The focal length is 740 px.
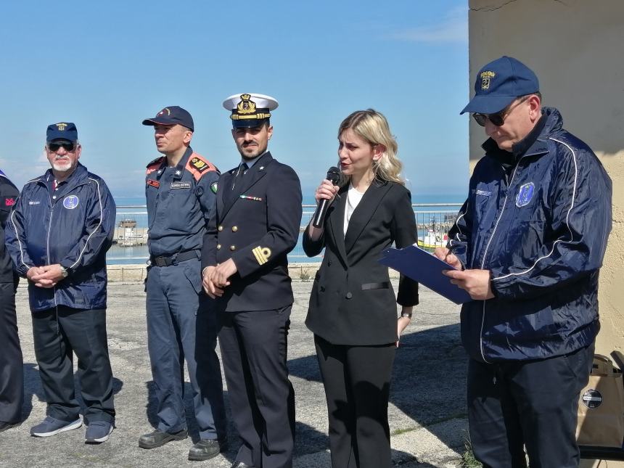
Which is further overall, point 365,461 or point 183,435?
point 183,435

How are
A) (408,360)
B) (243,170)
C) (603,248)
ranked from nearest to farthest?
(603,248)
(243,170)
(408,360)

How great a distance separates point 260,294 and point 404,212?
103 cm

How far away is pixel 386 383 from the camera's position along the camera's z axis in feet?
12.7

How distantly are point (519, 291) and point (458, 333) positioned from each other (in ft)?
19.7

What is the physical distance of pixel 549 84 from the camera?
449cm

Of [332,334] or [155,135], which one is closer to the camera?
[332,334]

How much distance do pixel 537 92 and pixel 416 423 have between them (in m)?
3.07

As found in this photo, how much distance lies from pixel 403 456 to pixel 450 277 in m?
2.14

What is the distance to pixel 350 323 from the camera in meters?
3.80

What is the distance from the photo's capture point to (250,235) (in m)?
4.45

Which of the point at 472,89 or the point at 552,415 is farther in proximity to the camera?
the point at 472,89

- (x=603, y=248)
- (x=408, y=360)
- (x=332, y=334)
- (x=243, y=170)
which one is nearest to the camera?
(x=603, y=248)

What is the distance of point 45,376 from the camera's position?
5.47 metres

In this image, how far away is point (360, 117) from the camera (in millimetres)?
3910

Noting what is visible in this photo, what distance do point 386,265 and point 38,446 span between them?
319 centimetres

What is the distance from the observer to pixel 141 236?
13.9 metres

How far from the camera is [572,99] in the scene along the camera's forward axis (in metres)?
4.36

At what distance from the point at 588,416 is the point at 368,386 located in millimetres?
1064

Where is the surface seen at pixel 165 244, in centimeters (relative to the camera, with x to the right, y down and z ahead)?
(-99, 7, 500)

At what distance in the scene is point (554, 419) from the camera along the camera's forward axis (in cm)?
299

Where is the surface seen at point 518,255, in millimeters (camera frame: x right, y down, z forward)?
(829, 87, 2990)

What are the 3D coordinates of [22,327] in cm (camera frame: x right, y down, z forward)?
(-369, 120, 951)
